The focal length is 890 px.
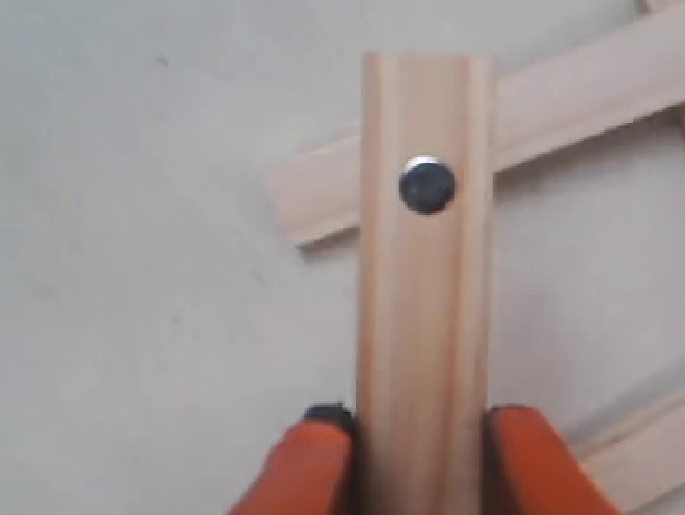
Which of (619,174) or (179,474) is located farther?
(179,474)

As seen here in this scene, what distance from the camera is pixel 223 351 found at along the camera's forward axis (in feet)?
0.653

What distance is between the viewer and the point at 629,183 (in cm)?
18.7

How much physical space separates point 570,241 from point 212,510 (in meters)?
0.102

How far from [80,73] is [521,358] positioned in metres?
0.111

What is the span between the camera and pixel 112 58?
180 mm

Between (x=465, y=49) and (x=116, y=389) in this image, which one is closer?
(x=465, y=49)

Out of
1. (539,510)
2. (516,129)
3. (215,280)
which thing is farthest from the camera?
(215,280)

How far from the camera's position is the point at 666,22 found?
0.556 ft

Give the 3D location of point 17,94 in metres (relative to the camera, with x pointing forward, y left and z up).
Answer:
(0.182, 0.063, 0.032)

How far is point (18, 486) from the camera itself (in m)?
0.206

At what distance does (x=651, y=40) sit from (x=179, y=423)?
0.425 feet

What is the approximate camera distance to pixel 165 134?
18.5 centimetres

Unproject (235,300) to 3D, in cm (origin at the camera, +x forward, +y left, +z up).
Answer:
(19.6, 2.3, -0.9)

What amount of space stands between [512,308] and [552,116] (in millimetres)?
46

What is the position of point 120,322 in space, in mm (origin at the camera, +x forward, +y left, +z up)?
(196, 47, -14)

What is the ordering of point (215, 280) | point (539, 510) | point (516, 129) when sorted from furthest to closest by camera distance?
point (215, 280) > point (516, 129) > point (539, 510)

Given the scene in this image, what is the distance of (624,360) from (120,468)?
0.115m

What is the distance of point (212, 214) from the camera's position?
189 millimetres

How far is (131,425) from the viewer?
203 mm

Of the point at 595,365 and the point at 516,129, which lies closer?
the point at 516,129

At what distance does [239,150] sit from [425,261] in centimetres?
8.7

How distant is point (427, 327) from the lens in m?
0.108
